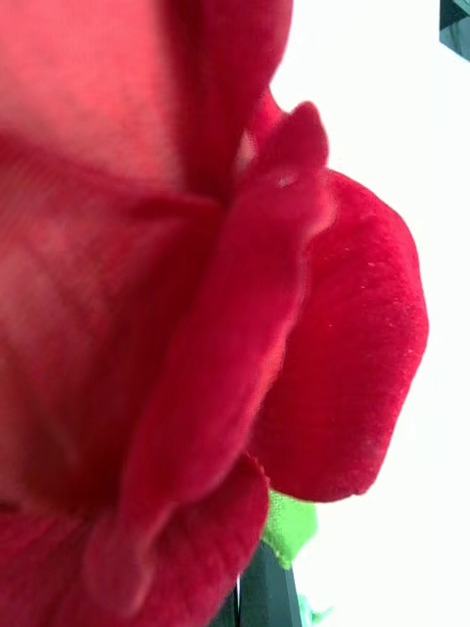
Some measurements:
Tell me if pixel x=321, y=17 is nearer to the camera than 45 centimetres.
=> yes
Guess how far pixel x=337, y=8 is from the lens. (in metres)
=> 0.239 metres
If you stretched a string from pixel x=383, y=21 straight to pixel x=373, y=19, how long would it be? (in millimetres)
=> 12 millimetres
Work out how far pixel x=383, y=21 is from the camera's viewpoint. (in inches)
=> 10.5 inches
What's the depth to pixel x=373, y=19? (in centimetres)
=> 25.9 centimetres
